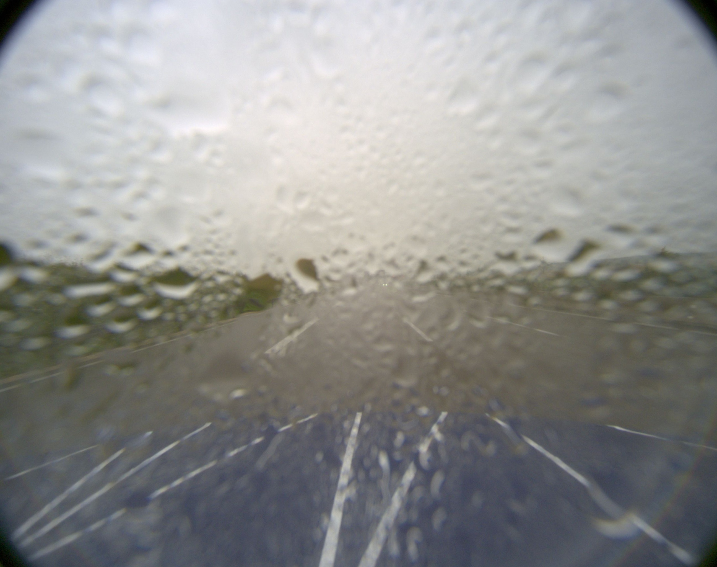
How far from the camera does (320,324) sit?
35.3 feet

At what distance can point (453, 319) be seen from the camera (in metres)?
11.0

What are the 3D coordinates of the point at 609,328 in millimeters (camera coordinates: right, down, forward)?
(7892, 1341, 7972)

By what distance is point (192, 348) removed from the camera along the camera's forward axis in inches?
278

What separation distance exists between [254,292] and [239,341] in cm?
1990

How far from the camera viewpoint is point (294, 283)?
1759 inches

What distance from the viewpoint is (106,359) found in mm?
6407

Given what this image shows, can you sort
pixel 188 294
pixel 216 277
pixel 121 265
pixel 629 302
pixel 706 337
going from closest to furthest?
pixel 706 337, pixel 629 302, pixel 121 265, pixel 188 294, pixel 216 277

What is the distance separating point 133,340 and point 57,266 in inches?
292

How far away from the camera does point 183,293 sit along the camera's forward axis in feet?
55.0

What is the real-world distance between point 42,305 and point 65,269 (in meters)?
4.16

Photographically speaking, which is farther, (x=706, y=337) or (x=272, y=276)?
(x=272, y=276)

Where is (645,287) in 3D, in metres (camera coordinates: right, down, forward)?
(10.69, 0.04, 9.42)

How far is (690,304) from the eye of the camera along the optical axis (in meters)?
7.79

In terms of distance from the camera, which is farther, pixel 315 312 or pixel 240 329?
pixel 315 312

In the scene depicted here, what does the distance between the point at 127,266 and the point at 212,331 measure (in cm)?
1195

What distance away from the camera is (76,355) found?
764 centimetres

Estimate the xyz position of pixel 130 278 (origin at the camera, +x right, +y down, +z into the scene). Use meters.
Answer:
(-13.56, -0.49, 14.86)

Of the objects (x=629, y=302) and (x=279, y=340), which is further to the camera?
(x=629, y=302)

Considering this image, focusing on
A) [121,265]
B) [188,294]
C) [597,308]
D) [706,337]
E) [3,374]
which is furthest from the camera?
[188,294]

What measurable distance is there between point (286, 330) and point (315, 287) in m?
46.5

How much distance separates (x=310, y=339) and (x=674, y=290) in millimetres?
12236

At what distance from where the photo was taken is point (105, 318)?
10.8 metres
